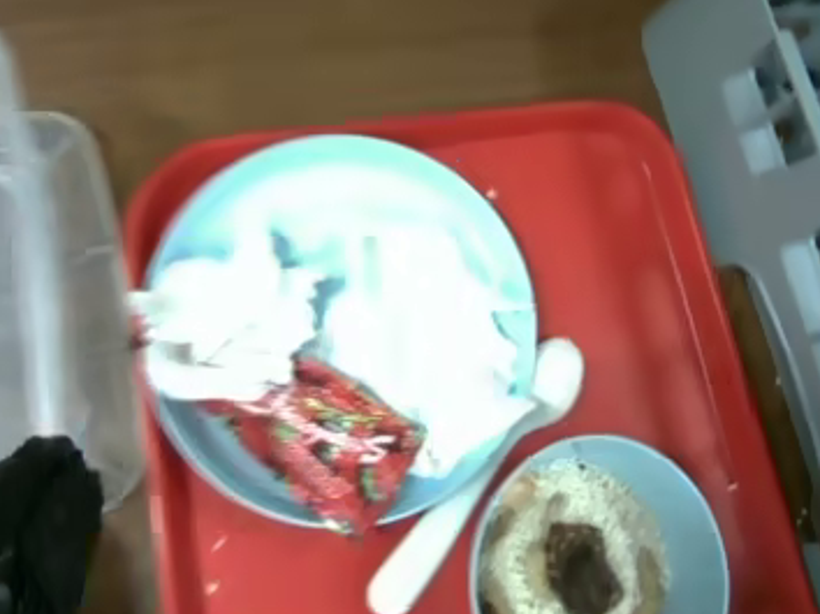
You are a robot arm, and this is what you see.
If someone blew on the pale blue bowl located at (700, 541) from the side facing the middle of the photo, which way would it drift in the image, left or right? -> Right.
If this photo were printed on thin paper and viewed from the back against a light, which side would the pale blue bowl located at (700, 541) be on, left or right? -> Left.
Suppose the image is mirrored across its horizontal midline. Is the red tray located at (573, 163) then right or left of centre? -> Right.
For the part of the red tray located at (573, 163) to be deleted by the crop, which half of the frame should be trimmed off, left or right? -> Right.
